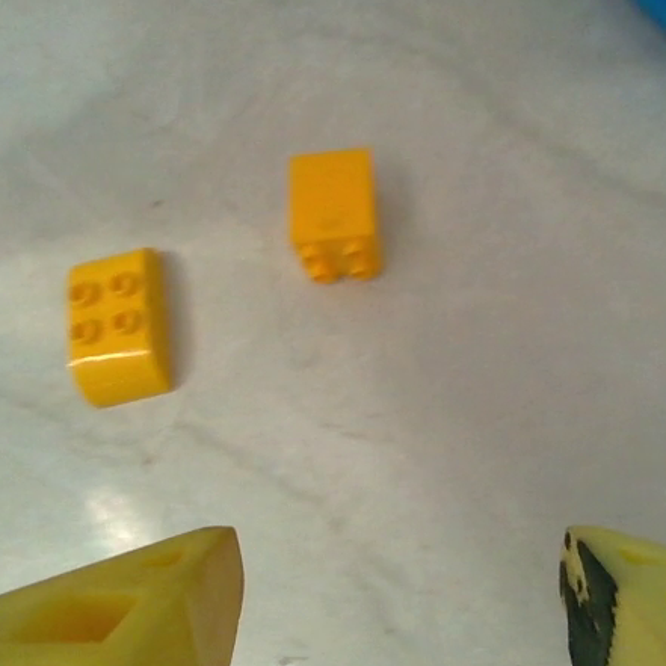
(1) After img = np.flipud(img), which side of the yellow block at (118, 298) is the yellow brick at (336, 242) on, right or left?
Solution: right
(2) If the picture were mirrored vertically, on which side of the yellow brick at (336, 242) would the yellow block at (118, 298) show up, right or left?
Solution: left
